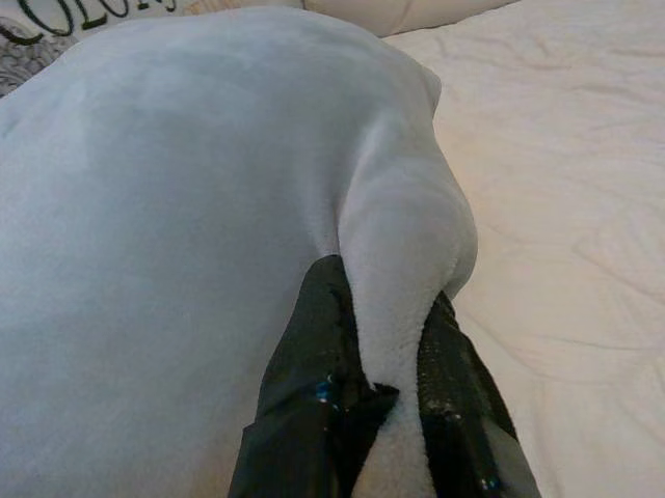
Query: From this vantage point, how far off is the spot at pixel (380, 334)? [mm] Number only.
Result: 63
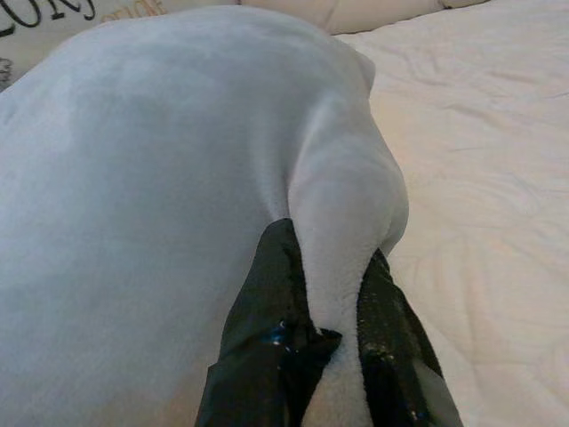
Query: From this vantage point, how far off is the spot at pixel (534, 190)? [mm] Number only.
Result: 351
